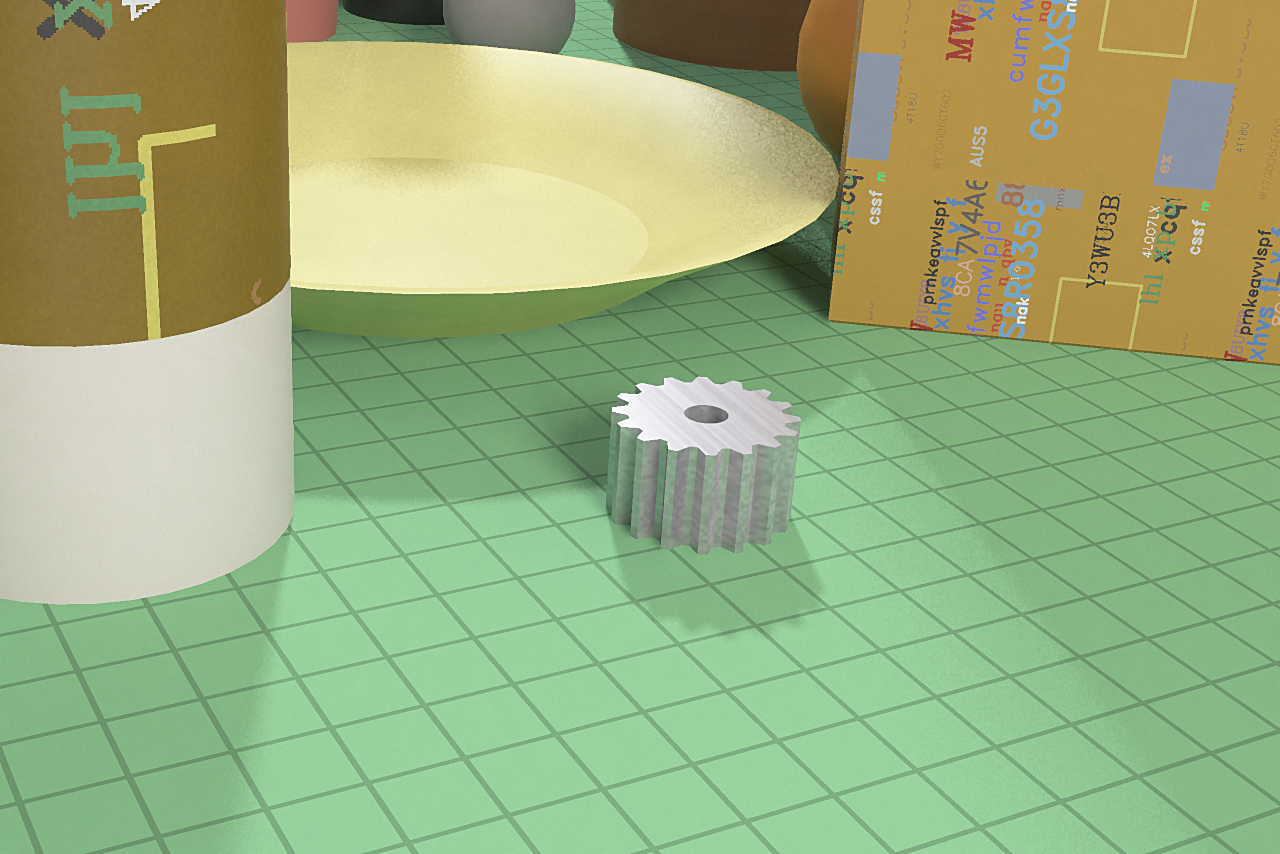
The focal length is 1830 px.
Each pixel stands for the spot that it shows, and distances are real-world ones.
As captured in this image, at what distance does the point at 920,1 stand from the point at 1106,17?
0.036 m

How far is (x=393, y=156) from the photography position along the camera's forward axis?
0.457 meters

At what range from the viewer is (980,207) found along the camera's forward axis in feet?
1.211

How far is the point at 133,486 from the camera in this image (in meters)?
0.258

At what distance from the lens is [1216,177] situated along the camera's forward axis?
36.1 cm

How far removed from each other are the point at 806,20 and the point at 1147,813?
0.273 m

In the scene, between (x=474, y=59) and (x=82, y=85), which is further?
(x=474, y=59)

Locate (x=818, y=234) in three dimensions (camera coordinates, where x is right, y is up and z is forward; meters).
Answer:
(0.042, 0.046, 0.436)

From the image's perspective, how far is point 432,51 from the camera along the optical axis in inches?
19.01

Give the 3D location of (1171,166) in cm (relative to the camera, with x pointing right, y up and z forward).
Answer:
(10.5, 5.1, 36.2)

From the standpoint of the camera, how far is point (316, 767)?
0.231 meters

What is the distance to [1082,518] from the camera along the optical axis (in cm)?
30.8

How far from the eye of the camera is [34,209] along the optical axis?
23.8cm

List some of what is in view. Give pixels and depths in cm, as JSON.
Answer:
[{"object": "gear", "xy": [702, 464], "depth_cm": 28.2}]

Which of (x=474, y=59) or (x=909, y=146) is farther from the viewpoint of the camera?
(x=474, y=59)

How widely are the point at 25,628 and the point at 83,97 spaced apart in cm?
7.5

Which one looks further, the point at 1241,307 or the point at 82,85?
the point at 1241,307

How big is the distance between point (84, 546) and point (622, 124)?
0.234 m
